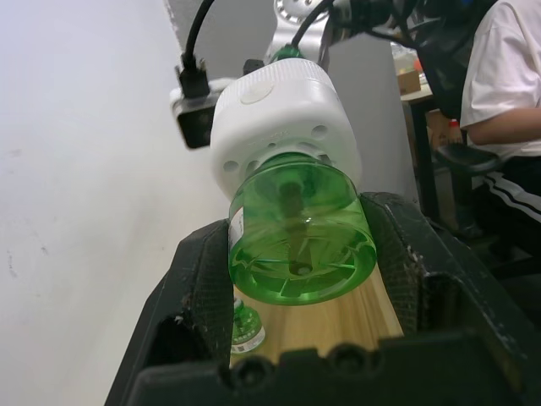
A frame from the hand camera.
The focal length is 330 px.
<question>Check which of the surface at (29, 312) and the surface at (248, 125) is farther from the camera.</question>
<answer>the surface at (29, 312)</answer>
<question>Is the surface at (456, 390) less than 7 cm away from where the picture was taken?</question>
<answer>yep</answer>
<question>What depth would a depth sensor at the camera report for the surface at (461, 108)?</question>
<answer>approx. 86.7 cm</answer>
<question>I'd like to know the distance between the surface at (456, 390) and the surface at (406, 218).</question>
<answer>approx. 3.7 cm</answer>
